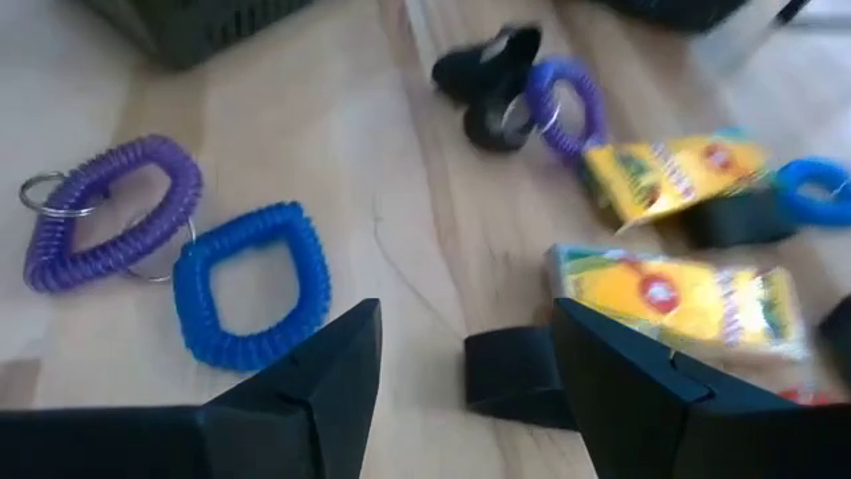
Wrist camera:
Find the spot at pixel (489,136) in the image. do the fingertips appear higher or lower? lower
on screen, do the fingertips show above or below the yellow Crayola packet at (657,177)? below
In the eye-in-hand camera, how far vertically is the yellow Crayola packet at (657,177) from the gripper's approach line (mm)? up by 17mm
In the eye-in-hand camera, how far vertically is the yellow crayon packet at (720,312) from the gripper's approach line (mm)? down by 21mm
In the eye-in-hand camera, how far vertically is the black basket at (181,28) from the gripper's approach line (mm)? up by 72mm
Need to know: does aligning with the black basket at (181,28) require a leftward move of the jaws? yes
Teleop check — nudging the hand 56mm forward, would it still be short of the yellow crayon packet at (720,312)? no
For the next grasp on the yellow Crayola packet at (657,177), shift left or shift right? right
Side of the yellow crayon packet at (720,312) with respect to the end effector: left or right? right
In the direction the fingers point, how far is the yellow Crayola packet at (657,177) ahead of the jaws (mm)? 81mm
